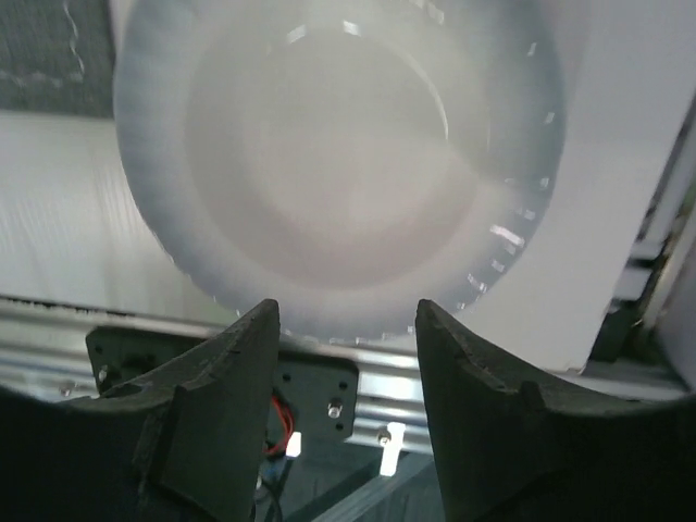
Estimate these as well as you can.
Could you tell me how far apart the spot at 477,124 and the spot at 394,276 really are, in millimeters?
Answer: About 87 millimeters, straight-line.
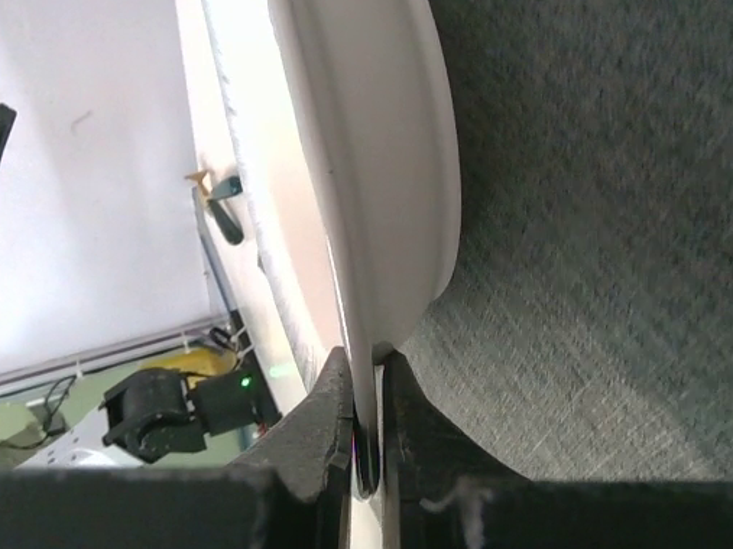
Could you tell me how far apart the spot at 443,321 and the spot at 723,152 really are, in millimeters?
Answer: About 115 millimeters, straight-line.
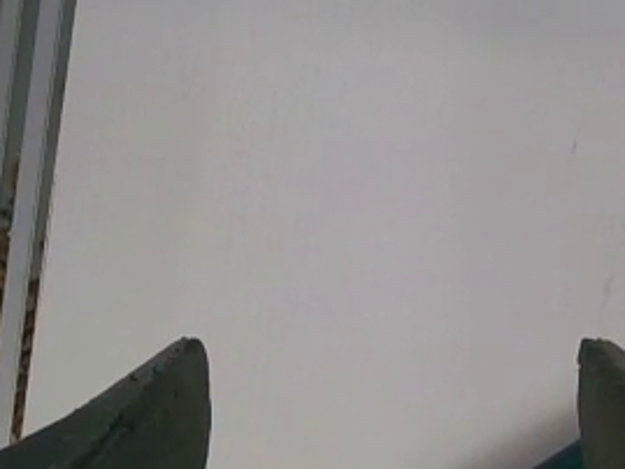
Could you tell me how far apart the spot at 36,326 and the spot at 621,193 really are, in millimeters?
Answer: About 216 millimeters, straight-line.
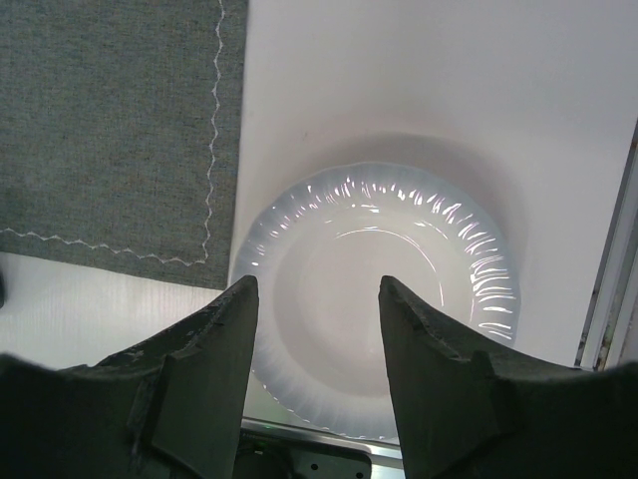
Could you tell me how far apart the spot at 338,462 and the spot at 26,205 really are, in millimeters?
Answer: About 360 millimeters, straight-line.
